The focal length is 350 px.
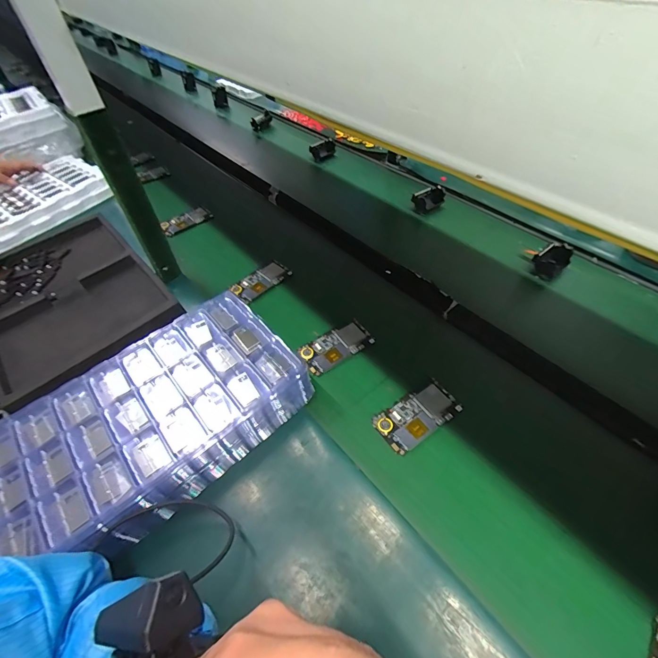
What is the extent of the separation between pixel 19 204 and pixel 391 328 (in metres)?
1.118

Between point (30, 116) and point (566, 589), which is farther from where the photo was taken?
point (30, 116)

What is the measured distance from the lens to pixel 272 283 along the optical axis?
0.719 m

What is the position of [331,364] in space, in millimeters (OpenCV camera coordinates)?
(4, 58, 579)

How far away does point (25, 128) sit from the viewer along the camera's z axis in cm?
97.9

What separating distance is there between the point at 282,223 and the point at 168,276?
307 mm

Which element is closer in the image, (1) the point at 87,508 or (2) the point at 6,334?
(1) the point at 87,508

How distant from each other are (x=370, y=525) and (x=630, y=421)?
430mm

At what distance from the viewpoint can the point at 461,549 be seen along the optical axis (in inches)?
16.41

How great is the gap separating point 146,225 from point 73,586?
0.516m

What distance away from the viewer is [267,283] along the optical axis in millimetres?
717

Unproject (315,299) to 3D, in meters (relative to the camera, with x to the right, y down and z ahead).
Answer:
(-0.027, -0.059, 0.700)

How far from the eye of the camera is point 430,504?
44.2 centimetres

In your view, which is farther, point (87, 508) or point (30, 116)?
point (30, 116)

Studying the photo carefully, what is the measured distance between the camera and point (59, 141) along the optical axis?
111.1cm

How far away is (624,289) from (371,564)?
0.658m

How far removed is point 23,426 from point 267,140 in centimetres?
107.2

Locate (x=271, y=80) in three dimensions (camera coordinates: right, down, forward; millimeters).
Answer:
(-35, -153, 217)

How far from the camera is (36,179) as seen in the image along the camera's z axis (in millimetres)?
1016

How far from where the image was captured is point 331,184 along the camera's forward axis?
102.9 centimetres

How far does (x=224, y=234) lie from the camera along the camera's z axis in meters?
0.863

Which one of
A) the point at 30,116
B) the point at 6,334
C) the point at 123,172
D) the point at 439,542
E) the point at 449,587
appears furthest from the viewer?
the point at 30,116

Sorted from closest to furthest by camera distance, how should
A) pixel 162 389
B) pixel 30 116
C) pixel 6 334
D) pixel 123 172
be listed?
pixel 162 389, pixel 123 172, pixel 6 334, pixel 30 116
